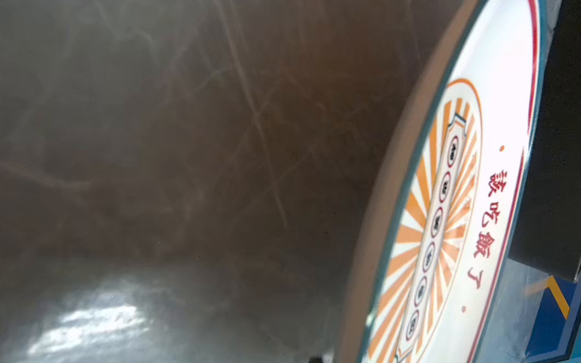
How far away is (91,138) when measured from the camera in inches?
3.47

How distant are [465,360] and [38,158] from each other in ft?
0.725

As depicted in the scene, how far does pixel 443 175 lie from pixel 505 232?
0.095 metres

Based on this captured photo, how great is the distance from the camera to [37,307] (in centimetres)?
9.1

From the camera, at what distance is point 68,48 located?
8.1 cm

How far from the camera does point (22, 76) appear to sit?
0.077 metres

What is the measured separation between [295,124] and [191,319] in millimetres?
67

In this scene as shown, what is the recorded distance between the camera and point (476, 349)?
0.211m

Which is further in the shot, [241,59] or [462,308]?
[462,308]

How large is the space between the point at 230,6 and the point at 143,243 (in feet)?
0.207

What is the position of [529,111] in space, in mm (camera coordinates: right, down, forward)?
(126, -35, 176)

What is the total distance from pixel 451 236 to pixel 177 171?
129 mm

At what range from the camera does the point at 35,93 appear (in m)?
0.080

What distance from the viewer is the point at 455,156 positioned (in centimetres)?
14.3

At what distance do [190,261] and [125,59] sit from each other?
0.055 metres

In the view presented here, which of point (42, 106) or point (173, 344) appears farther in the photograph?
point (173, 344)

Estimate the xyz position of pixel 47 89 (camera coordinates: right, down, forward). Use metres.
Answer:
(-0.048, -0.018, 0.081)

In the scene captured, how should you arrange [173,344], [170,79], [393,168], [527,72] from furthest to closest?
[527,72], [173,344], [170,79], [393,168]

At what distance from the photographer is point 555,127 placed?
22.5 centimetres

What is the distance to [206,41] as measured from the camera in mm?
98

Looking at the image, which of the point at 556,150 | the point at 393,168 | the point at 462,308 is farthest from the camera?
the point at 556,150

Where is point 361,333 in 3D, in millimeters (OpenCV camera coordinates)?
(14, 27, 70)

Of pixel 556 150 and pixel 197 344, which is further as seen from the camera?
pixel 556 150
